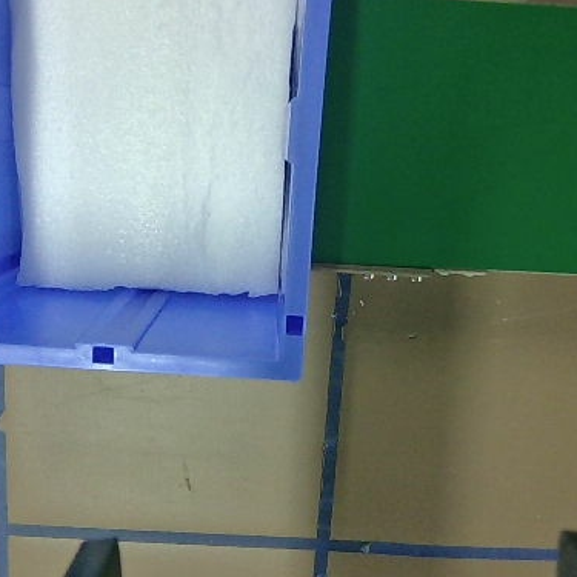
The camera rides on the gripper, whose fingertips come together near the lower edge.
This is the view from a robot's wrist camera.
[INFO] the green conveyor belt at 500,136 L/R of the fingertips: right
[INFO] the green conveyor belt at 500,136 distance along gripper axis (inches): 10.1
